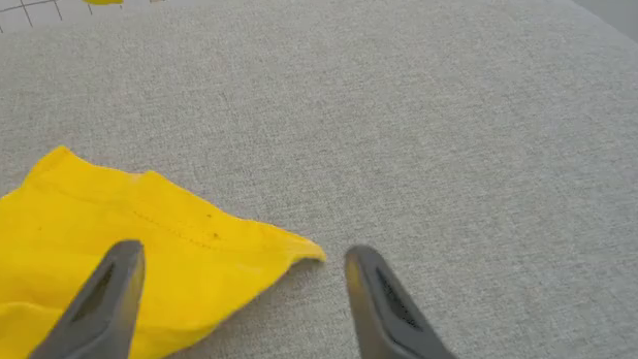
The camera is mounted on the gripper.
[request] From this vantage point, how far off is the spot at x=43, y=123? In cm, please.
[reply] 23.6cm
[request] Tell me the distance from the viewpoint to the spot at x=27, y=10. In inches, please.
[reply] 29.8in
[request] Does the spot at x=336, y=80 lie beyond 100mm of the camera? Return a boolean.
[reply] True
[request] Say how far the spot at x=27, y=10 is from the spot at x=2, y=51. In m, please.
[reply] 0.553m
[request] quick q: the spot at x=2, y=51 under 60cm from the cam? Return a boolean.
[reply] True
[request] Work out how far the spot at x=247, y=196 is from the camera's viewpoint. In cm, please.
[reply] 20.4cm
